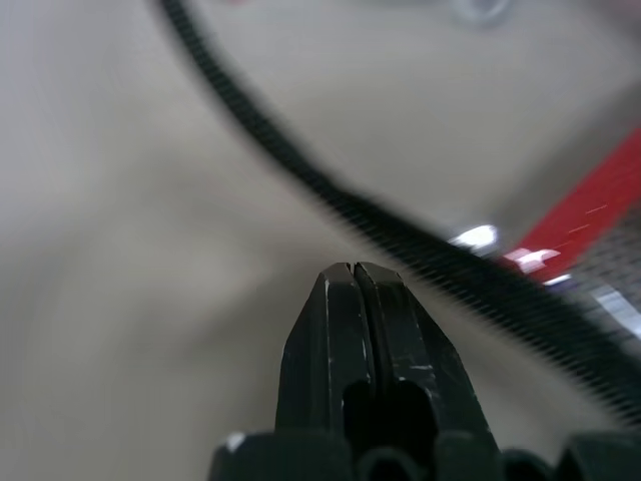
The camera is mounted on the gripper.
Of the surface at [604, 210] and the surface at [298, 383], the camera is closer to the surface at [298, 383].
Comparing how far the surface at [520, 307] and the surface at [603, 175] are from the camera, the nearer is the surface at [520, 307].
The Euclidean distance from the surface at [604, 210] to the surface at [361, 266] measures 5.7 cm.
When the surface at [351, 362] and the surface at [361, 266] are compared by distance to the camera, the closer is the surface at [351, 362].
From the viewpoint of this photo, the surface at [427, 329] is 7.0 cm away.
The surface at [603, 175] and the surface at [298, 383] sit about 8.6 cm from each other.
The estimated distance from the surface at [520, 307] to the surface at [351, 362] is 3.4 cm.
